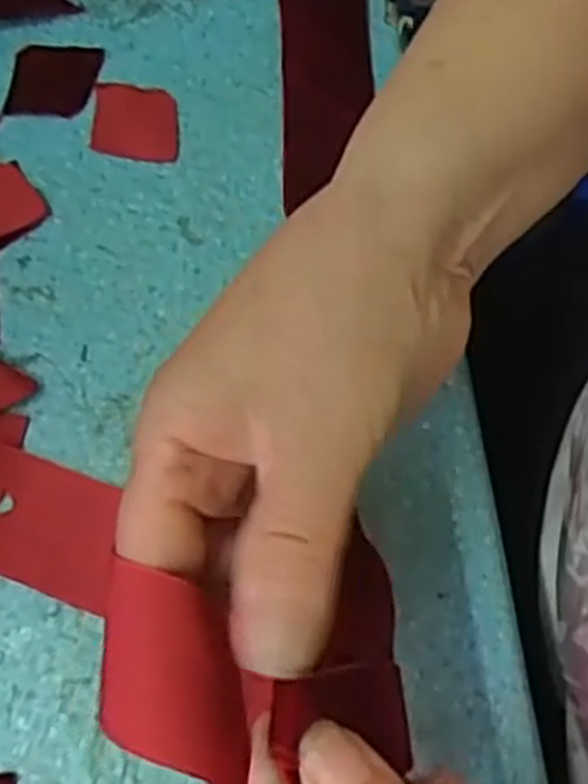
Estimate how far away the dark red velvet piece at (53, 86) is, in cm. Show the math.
Edge pixels: (2, 113), (103, 51)
Real size: about 4.9 cm
Size in pixels = sqrt((103 - 2)^2 + (113 - 51)^2) = 119 px
Focal length: about 950 px
Distance from the camera = focal length * real size / size in pixels = 950 * 4.9 / 119 = 39.1 cm
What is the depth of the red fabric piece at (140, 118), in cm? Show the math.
Edge pixels: (92, 123), (178, 123)
Real size: about 3.5 cm
Size in pixels = 178 - 92 = 86 px
Distance from the camera = focal length * real size / size in pixels = 950 * 3.5 / 86 = 38.7 cm
